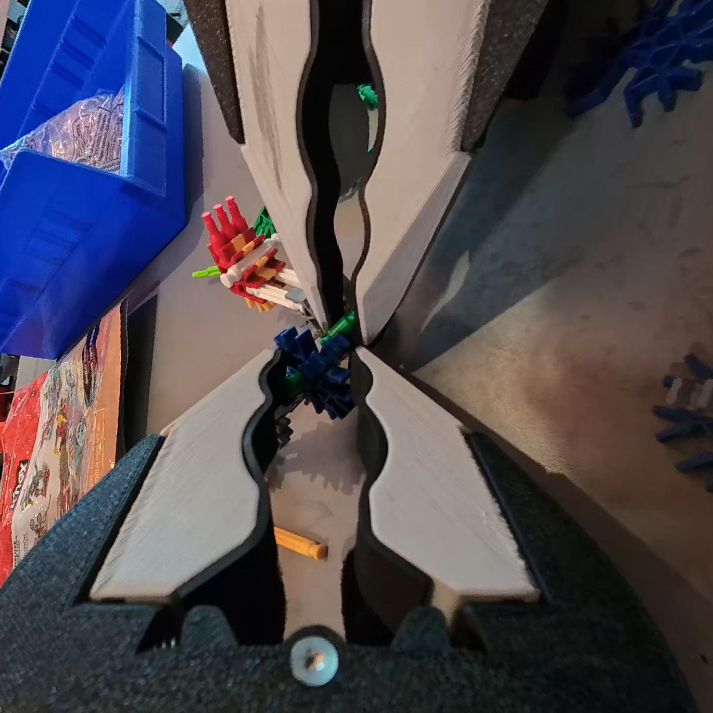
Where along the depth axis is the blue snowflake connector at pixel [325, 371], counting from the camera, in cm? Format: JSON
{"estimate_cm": 13.9}
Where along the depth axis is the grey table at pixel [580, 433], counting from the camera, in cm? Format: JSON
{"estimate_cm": 12.2}
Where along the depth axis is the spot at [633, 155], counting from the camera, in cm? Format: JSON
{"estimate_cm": 13.5}
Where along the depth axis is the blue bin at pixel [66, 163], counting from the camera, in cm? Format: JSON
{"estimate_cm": 23.4}
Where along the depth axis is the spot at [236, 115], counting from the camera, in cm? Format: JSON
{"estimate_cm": 12.0}
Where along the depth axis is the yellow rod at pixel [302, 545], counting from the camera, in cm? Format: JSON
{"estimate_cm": 16.1}
